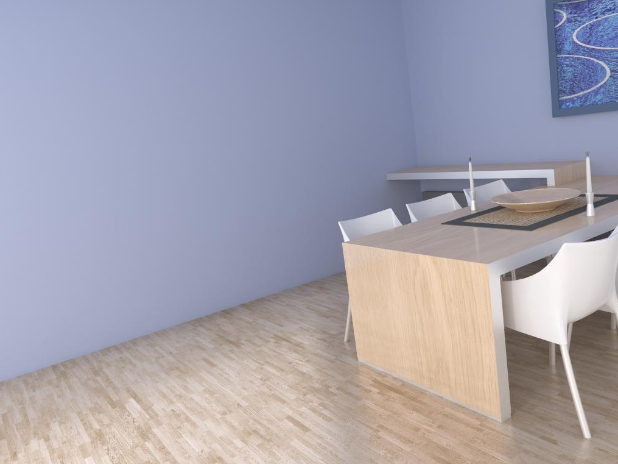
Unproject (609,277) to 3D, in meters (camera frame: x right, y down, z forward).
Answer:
(1.25, 0.19, 2.25)

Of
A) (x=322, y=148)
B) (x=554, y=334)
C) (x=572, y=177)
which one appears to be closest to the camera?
(x=554, y=334)

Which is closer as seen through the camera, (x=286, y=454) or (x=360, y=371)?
(x=286, y=454)

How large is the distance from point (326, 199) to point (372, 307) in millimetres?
2236

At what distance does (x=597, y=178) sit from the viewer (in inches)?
158

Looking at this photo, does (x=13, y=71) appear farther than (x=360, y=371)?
Yes

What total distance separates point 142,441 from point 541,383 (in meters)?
1.97

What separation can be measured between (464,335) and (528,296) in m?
0.33

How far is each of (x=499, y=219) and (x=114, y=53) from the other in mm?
2919

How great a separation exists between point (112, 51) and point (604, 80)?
3.56 m

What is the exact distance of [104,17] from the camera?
153 inches

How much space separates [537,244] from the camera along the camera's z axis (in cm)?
243

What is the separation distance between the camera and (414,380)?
279 cm

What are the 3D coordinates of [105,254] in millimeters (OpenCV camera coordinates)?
(-1511, 167, 3998)

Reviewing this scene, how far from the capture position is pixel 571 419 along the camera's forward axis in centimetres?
231

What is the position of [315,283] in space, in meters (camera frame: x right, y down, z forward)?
(0.06, 0.47, 4.94)

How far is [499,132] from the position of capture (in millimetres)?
4780

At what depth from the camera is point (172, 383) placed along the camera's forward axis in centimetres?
326

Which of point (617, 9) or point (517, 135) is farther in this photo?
point (517, 135)

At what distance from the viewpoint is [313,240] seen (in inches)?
198

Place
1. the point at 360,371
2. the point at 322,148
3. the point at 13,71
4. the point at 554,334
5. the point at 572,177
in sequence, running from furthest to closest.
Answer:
the point at 322,148 → the point at 572,177 → the point at 13,71 → the point at 360,371 → the point at 554,334

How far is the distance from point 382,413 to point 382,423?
0.09m

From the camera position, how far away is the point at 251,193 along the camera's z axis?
4626 millimetres
